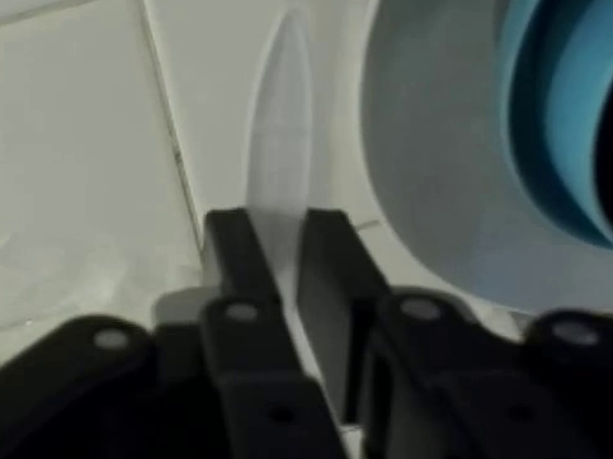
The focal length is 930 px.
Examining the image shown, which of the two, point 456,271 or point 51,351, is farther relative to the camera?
point 456,271

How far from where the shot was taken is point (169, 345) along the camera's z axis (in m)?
0.129

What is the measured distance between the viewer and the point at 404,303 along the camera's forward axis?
0.136 metres

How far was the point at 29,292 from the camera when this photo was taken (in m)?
0.308

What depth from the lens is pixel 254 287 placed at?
140 millimetres

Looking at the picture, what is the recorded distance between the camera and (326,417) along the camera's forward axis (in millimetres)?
102

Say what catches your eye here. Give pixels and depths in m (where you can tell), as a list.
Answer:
- white plate [441, 114]: 0.279 m
- translucent plastic knife [281, 142]

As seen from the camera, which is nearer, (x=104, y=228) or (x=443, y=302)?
(x=443, y=302)

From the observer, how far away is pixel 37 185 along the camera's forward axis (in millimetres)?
282

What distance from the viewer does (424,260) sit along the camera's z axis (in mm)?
307

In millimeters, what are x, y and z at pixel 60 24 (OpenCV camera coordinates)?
(-68, -57, 250)

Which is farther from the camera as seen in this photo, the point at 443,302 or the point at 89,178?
the point at 89,178

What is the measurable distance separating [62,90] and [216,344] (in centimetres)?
16.3

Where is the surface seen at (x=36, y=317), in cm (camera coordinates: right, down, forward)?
(-9.4, 3.1, 31.7)

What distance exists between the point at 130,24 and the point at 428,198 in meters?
0.105

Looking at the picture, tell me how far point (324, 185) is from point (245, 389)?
8.54 inches

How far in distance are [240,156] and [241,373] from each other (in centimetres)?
19.4

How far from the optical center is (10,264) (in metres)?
0.299
